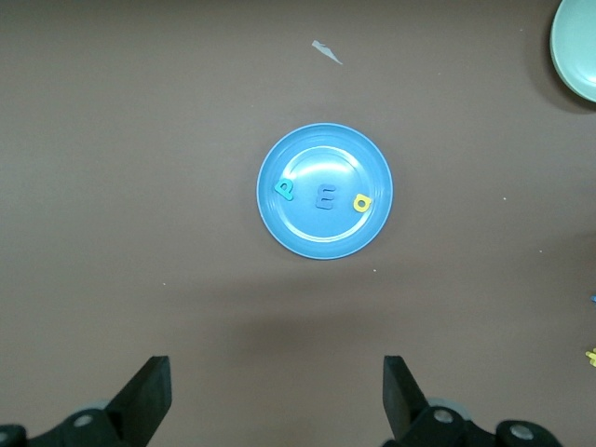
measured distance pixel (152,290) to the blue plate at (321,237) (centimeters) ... 27.5
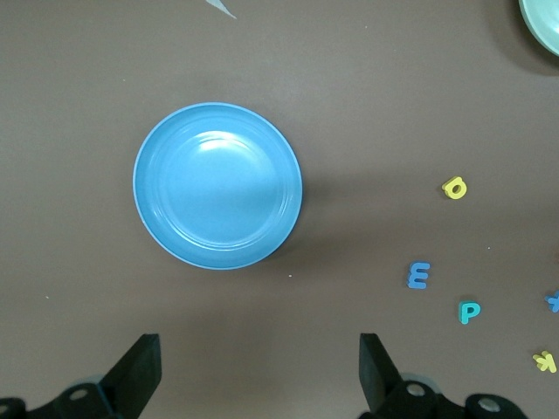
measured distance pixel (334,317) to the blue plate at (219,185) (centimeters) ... 23.4
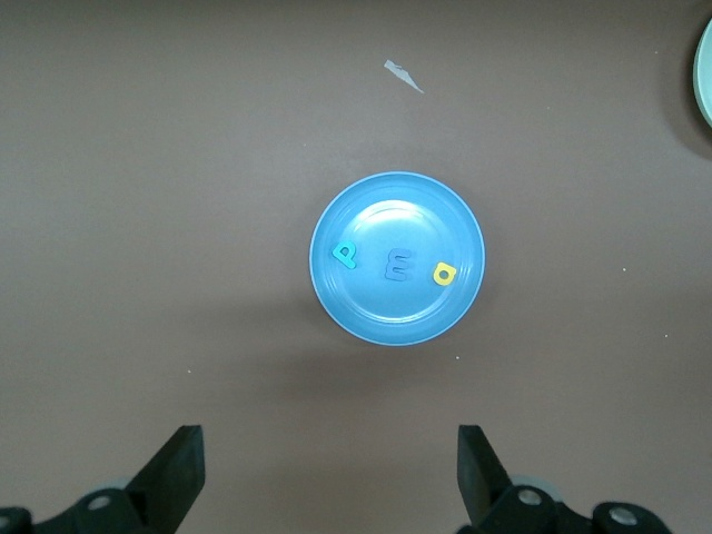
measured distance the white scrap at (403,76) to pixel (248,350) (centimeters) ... 36.8
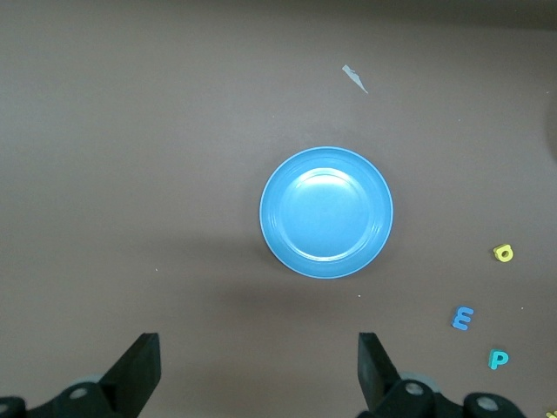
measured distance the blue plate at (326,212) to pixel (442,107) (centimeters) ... 23.8
